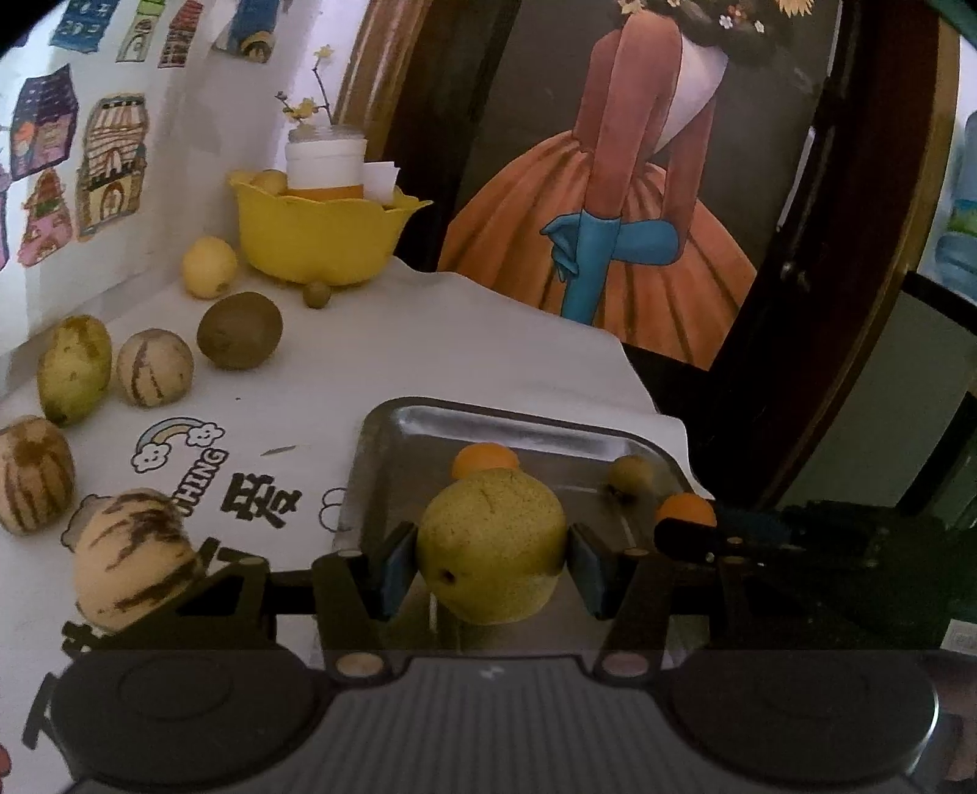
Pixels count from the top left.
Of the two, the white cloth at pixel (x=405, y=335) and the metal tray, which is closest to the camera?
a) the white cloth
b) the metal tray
b

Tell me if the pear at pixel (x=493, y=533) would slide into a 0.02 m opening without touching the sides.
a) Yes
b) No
b

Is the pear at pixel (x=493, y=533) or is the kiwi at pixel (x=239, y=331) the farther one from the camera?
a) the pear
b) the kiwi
b

